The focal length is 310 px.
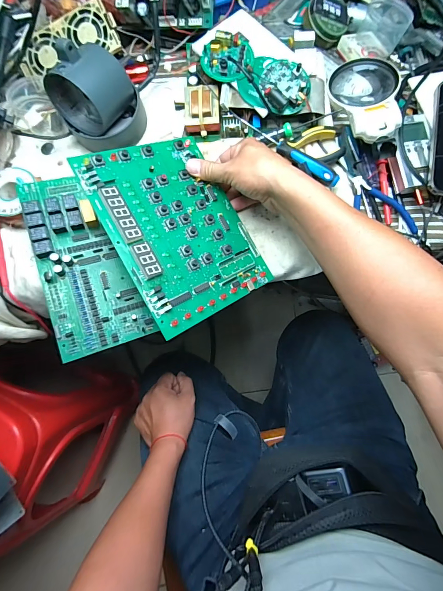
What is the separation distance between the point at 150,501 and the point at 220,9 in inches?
26.92

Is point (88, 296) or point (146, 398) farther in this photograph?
point (146, 398)

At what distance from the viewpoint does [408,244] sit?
0.262 m

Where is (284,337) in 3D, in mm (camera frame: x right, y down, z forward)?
(138, 89, 669)

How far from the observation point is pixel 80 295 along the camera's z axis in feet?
1.255

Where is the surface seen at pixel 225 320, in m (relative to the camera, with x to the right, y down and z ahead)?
(0.016, 0.083, 1.061)

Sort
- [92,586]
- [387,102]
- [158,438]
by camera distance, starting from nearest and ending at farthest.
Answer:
[92,586], [387,102], [158,438]

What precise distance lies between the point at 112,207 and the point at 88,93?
0.511ft

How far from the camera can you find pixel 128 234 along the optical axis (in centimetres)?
32.5

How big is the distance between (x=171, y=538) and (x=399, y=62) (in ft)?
2.608

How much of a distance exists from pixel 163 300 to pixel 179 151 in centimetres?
19.6

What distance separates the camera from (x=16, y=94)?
436 millimetres

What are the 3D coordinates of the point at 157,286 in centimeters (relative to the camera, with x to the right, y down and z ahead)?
(-6.7, -1.0, 33.0)

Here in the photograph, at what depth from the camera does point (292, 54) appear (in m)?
0.407

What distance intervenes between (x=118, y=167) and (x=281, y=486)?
1.378 ft

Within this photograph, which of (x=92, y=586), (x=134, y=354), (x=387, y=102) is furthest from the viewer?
(x=134, y=354)

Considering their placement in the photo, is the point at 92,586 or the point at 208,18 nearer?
the point at 92,586

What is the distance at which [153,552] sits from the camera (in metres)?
0.367

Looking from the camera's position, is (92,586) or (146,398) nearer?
(92,586)

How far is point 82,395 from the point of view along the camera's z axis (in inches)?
30.08

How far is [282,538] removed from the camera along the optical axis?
332mm

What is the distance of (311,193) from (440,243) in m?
0.244

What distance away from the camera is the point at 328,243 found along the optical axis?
29.9 cm
